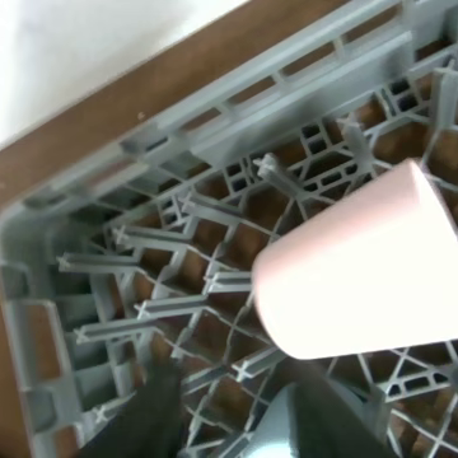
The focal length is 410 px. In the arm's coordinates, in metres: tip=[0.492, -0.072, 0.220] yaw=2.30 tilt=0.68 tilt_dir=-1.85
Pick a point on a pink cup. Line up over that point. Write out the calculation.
Pink cup: at (373, 269)
Going straight down, the gripper lands at: (318, 336)
Offset right in the picture ≈ 0.025 m
Offset up in the picture ≈ 0.028 m
Picture right, in the arm's axes = (cos(yaw), sin(yaw)) = (cos(2.30), sin(2.30)) = (-0.666, 0.746)
Picture up, in the arm's axes = (-sin(yaw), cos(yaw)) = (-0.746, -0.666)
Move = offset right · picture right + offset up · picture up = 0.025 · (-0.666, 0.746) + 0.028 · (-0.746, -0.666) = (-0.038, 0.000) m
Goal = tip + move = (0.492, -0.072) + (-0.038, 0.000) = (0.454, -0.072) m
Distance to move = √((-0.038)² + 0.000²) = 0.038 m
Lined up to begin with (within 0.02 m)? 0.038 ≥ 0.02, so no
